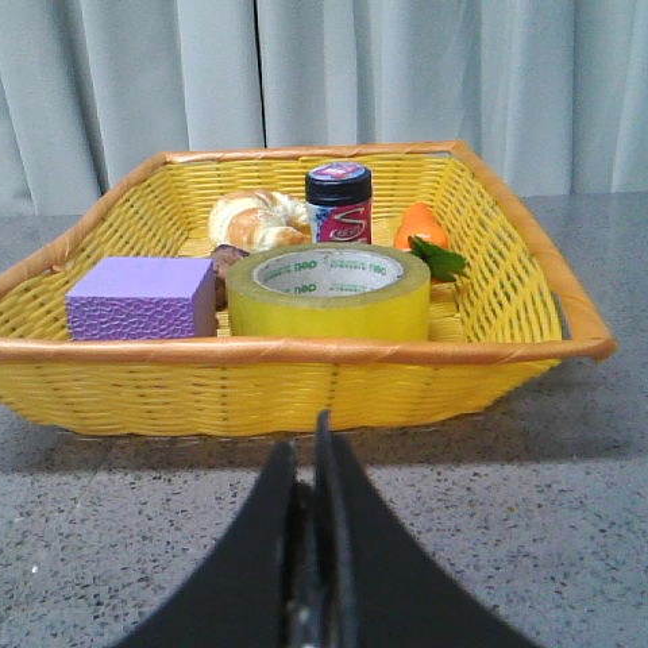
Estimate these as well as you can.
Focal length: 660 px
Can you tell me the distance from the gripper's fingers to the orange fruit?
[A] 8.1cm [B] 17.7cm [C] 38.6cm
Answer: C
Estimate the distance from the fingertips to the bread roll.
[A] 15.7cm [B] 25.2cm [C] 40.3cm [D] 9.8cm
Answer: C
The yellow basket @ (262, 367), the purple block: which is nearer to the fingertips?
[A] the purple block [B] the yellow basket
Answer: B
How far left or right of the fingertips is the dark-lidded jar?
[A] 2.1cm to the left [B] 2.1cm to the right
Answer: B
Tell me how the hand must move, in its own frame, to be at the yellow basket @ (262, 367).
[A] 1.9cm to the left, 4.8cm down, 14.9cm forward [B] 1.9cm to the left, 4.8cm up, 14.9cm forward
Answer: A
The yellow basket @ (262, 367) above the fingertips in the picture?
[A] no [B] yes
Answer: B
